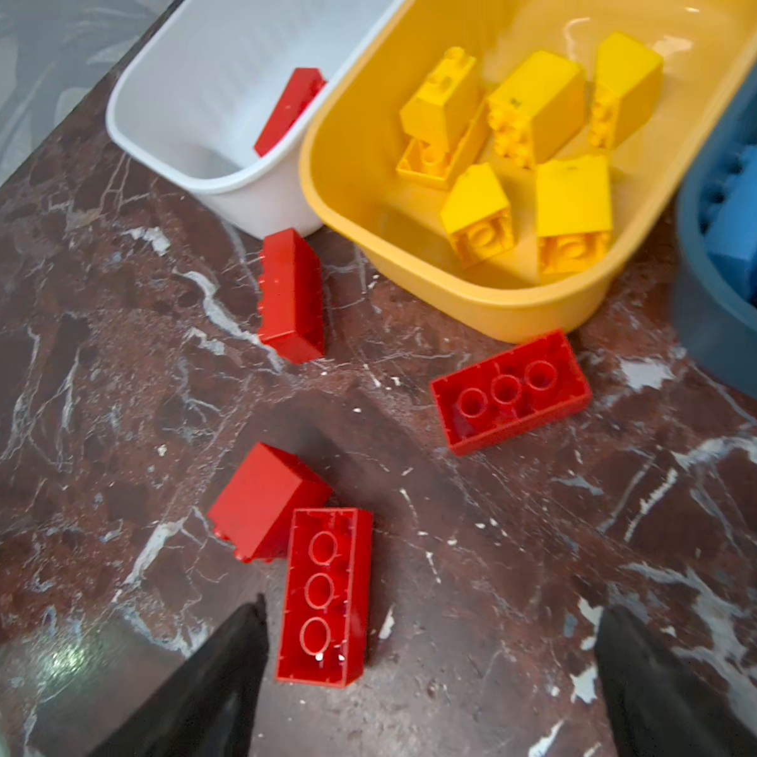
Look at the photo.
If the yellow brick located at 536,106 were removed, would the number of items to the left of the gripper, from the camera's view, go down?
no

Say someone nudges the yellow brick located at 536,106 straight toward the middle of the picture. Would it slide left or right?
left

